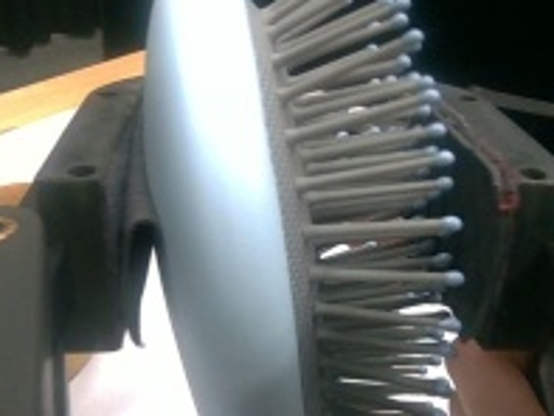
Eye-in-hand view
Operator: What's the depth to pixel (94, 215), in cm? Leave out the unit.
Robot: 7.9
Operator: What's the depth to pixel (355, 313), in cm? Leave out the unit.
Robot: 8.9
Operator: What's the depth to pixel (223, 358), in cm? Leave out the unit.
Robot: 7.9
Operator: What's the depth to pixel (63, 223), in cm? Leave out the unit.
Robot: 7.9
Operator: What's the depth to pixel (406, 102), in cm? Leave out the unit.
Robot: 9.1
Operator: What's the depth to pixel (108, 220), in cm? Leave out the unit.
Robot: 8.0
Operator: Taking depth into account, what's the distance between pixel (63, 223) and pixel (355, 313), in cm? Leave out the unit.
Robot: 4.2
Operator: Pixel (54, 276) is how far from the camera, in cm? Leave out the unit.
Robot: 7.2
